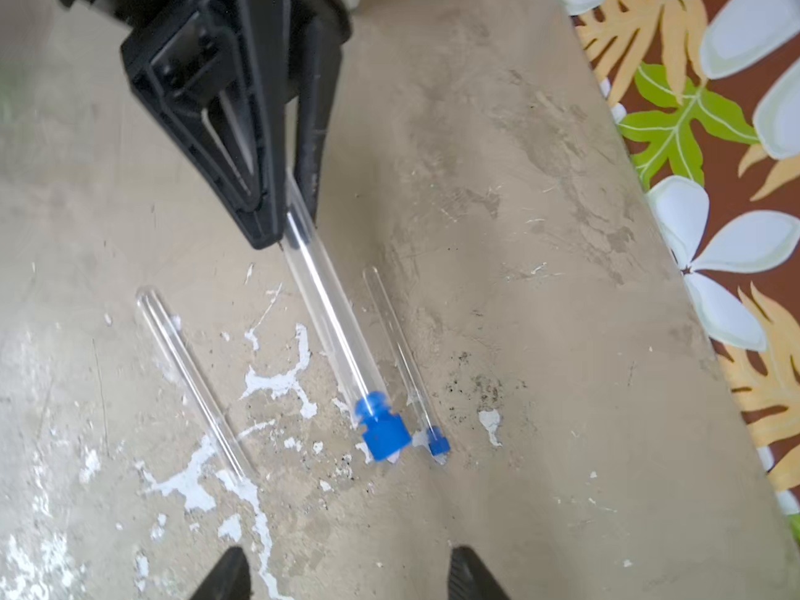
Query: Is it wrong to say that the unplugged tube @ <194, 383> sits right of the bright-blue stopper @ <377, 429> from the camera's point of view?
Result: yes
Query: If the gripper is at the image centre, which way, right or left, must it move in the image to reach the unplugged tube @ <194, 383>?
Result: left
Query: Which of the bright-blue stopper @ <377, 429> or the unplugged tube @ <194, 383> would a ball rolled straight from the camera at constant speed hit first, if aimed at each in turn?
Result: the bright-blue stopper
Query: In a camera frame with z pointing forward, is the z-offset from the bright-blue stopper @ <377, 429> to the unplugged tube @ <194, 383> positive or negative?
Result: positive
